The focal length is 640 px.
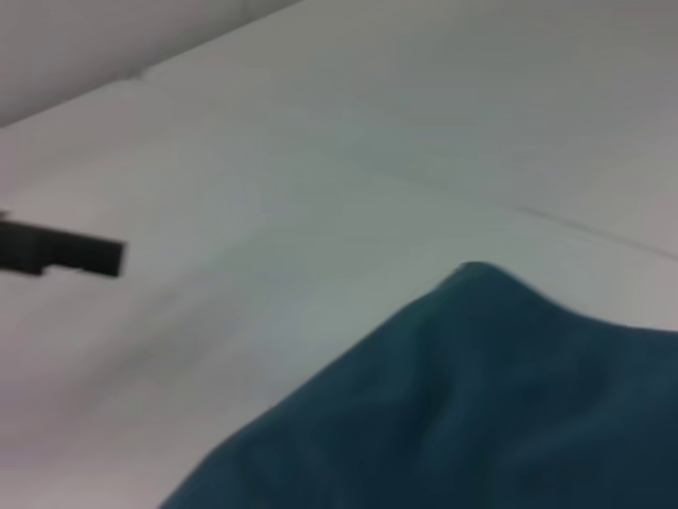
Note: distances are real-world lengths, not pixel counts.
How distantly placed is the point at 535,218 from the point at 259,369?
20.9 centimetres

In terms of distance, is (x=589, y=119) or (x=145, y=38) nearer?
(x=589, y=119)

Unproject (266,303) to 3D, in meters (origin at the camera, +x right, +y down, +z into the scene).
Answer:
(-0.050, 0.029, 0.403)

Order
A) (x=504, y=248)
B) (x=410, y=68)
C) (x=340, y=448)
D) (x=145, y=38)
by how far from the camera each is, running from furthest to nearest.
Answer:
(x=145, y=38) > (x=410, y=68) > (x=504, y=248) > (x=340, y=448)

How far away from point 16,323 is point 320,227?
0.694ft

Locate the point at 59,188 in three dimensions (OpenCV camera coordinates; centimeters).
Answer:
(-25.4, -6.1, 57.7)

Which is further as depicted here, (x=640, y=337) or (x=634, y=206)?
(x=634, y=206)

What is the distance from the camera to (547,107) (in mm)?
556

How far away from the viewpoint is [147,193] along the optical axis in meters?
0.544

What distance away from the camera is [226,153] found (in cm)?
58.3

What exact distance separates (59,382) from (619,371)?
305 mm

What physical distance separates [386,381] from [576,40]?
0.490 m

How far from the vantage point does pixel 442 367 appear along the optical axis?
33.1 centimetres

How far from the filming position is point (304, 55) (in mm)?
758

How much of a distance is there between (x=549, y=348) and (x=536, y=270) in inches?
2.65

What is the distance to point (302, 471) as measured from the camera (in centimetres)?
29.1

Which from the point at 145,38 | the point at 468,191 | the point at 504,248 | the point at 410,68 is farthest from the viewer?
the point at 145,38

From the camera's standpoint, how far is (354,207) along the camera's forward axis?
18.78 inches

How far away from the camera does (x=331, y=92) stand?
658 millimetres

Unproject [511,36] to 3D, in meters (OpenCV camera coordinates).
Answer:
(0.179, -0.238, 0.699)

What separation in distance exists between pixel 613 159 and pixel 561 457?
271 millimetres

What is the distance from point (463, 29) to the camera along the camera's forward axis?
743 mm

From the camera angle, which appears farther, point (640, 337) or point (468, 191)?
point (468, 191)
